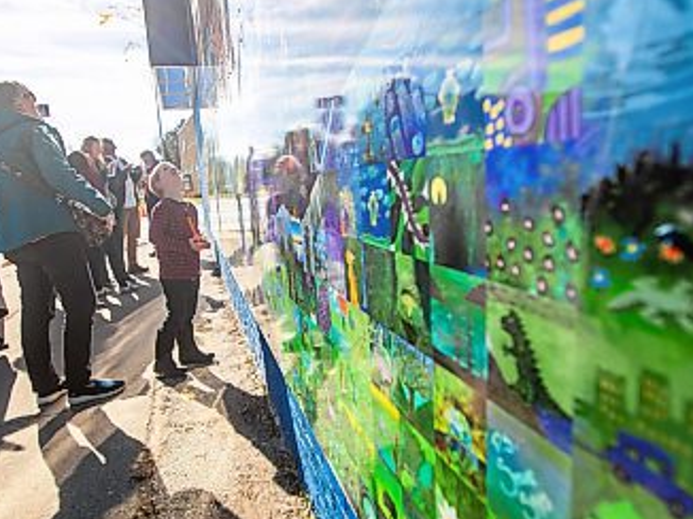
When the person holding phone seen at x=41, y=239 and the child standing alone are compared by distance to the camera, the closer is the person holding phone.
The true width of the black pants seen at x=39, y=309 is 0.4 metres.
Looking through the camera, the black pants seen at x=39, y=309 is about 3.7 metres away.
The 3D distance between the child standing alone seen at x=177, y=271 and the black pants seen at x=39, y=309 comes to 0.8 metres.
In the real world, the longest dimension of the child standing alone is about 1.2 metres.
